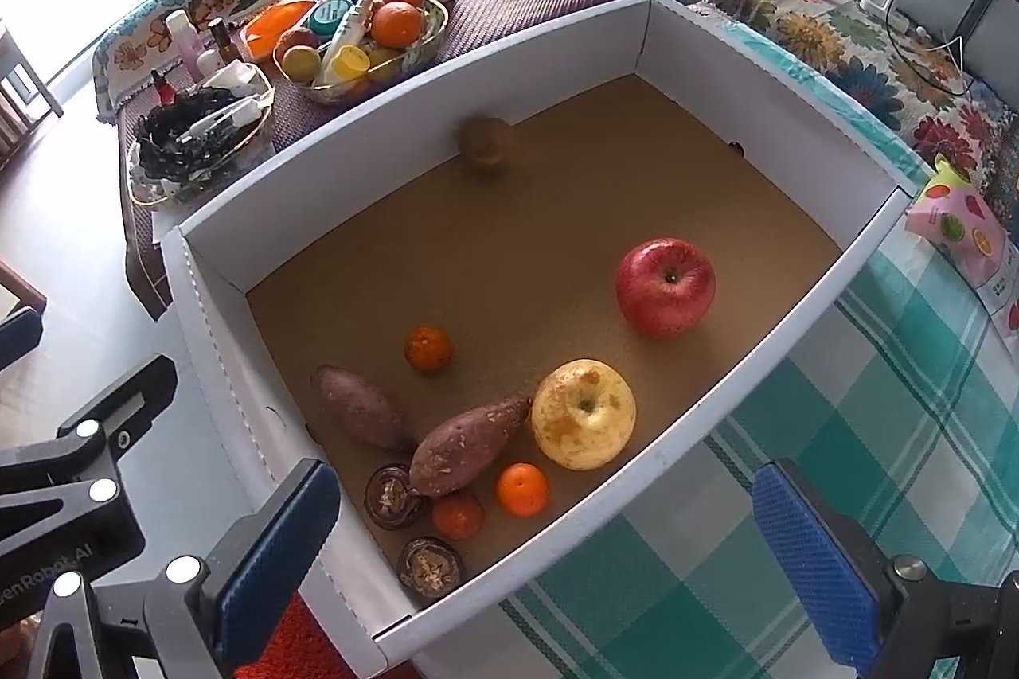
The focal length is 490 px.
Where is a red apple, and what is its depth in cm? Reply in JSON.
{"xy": [665, 282], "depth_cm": 31.0}
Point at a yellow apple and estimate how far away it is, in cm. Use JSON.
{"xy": [582, 407], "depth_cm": 28.4}
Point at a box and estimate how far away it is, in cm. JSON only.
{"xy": [383, 146], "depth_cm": 35.2}
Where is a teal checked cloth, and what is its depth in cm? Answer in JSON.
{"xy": [661, 670], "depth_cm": 25.8}
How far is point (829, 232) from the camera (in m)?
0.390
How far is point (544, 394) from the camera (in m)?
0.288
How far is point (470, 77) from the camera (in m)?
0.353
